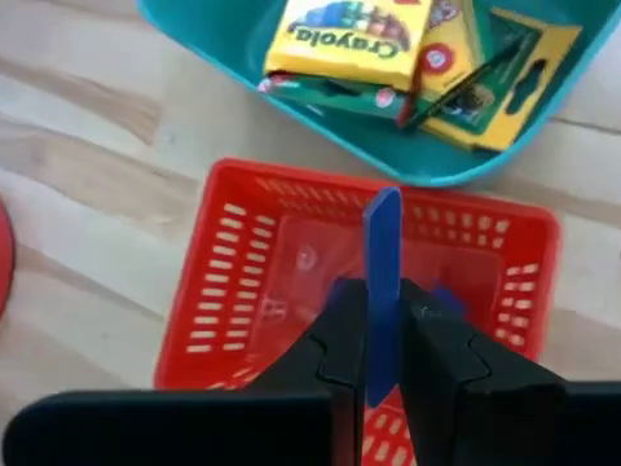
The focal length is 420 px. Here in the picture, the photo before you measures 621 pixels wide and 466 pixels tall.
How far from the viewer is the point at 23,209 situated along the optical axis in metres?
0.336

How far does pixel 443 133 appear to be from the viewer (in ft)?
0.705

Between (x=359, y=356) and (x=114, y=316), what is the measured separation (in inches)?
10.21

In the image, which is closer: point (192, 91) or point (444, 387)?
point (444, 387)

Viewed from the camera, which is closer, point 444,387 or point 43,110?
point 444,387

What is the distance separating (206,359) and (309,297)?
0.062 meters

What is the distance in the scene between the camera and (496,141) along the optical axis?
197 millimetres

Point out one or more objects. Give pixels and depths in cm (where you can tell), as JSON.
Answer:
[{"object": "green tray", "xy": [245, 78]}, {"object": "yellow-and-green boxes", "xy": [361, 38], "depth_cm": 19.8}]

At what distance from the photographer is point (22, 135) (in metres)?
0.350

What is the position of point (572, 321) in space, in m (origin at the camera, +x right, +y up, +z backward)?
(0.122, -0.041, -0.187)

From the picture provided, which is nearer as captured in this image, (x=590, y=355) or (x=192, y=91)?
(x=590, y=355)

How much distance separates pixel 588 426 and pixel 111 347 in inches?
11.69

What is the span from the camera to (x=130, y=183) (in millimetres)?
301

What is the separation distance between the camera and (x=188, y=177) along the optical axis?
11.14 inches

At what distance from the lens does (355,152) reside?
188mm

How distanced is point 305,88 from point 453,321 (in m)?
0.154

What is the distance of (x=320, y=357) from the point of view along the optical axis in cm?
6.8

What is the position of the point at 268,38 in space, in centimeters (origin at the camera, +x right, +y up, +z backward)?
(-2.6, 12.3, -27.0)
